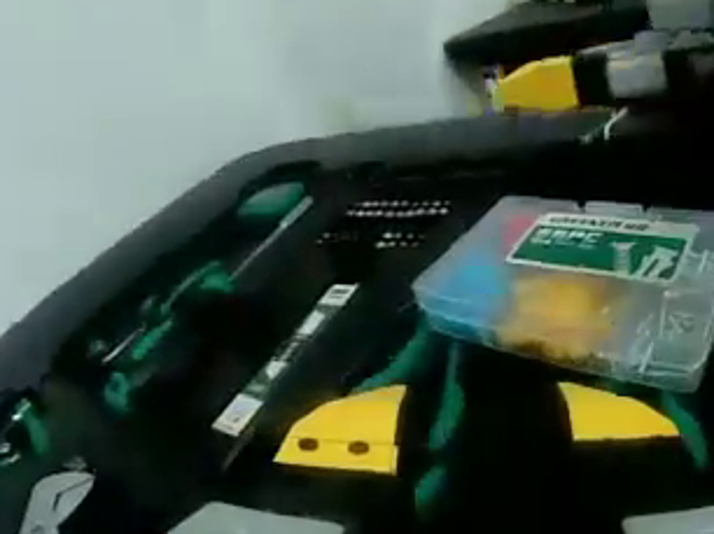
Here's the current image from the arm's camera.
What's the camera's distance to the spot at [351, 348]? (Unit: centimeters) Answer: It's 21.3 cm away.
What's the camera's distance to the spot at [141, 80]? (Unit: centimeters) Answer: It's 58.6 cm away.
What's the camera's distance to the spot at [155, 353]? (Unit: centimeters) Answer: It's 26.2 cm away.
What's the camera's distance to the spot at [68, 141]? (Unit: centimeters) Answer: It's 52.1 cm away.
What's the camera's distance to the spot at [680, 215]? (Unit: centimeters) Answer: It's 15.7 cm away.
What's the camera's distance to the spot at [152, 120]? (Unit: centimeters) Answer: It's 61.0 cm away.
